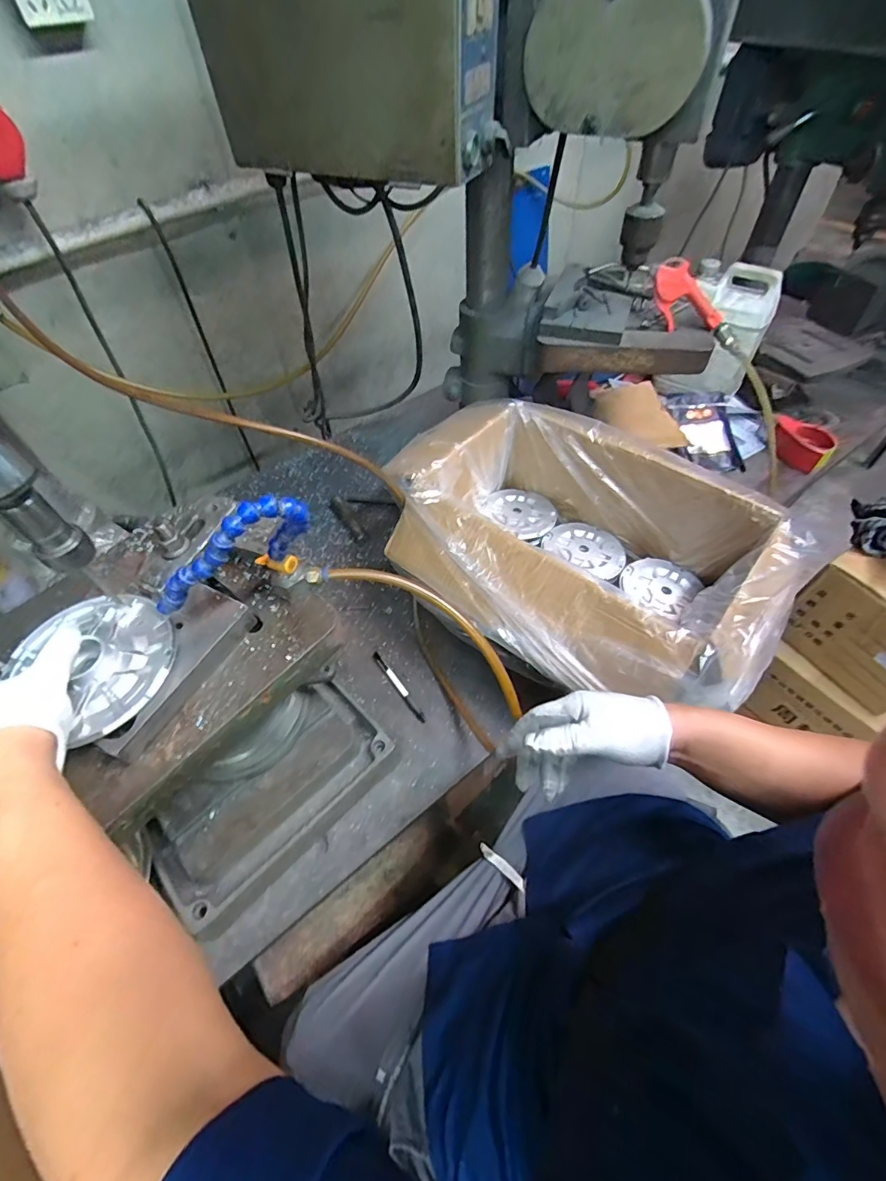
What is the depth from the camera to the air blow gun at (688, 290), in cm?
74.1
